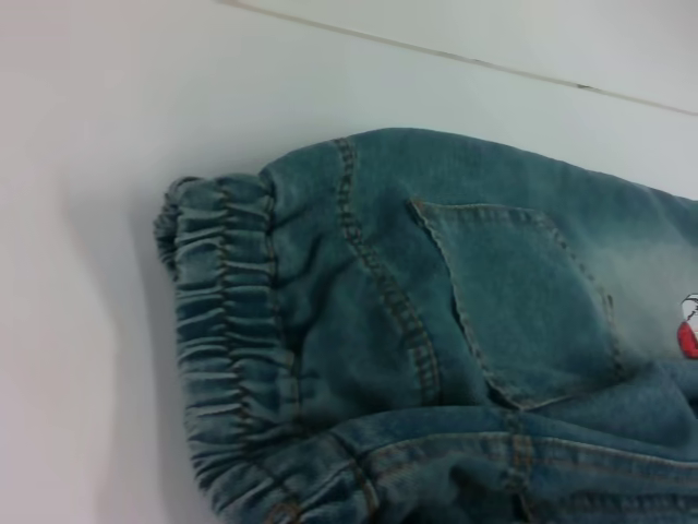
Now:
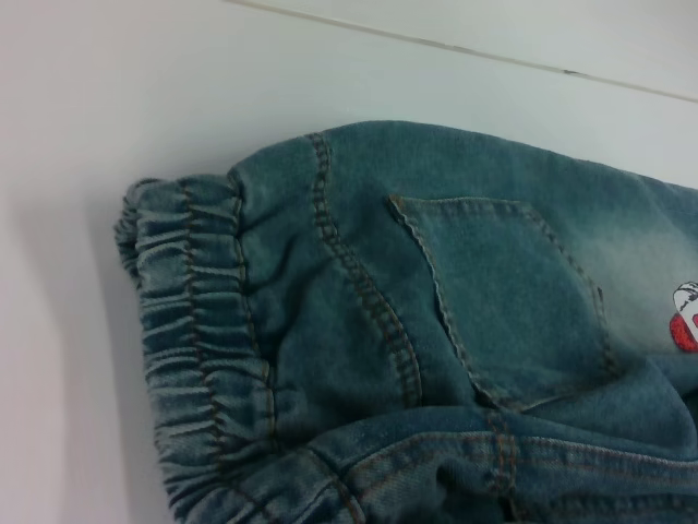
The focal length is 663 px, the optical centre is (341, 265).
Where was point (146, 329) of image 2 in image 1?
[180, 318]
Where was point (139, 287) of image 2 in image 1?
[175, 280]
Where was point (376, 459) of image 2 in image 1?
[393, 448]
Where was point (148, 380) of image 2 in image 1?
[180, 365]
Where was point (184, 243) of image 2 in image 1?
[219, 239]
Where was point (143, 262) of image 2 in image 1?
[181, 256]
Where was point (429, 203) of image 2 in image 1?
[446, 208]
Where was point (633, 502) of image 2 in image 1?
[639, 501]
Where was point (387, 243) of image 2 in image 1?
[407, 245]
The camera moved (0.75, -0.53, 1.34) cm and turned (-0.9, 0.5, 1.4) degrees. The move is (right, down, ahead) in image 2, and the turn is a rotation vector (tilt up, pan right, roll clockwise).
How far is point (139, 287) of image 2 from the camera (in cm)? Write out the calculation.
Match in image 1: (175, 280)
Lens distortion: small
Corrected for the turn = (175, 280) rotated by (0.9, -0.5, -1.4) degrees = (169, 274)
Disparity in x = 169 - 139 = 30 px
Pixels from centre = 169 - 341 = -172 px
Depth = (focal length × move right - pixels from centre × move ahead) / disparity = (663 × 0.75 - (-172) × 1.34) / 30 = (497.25 - (-230.48)) / 30 = 727.73 / 30 = 24.3 cm
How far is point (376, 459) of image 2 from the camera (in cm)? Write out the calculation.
Match in image 1: (393, 448)
Lens distortion: small
Corrected for the turn = (393, 448) rotated by (0.9, -0.5, -1.4) degrees = (391, 435)
Disparity in y = 435 - 459 = -24 px
Pixels from centre = 435 - 265 = 170 px
Depth = (focal length × move down - pixels from centre × move ahead) / disparity = (663 × (-0.53) - 170 × 1.34) / (-24) = (-351.39 - 227.8) / (-24) = -579.19 / (-24) = 24.1 cm
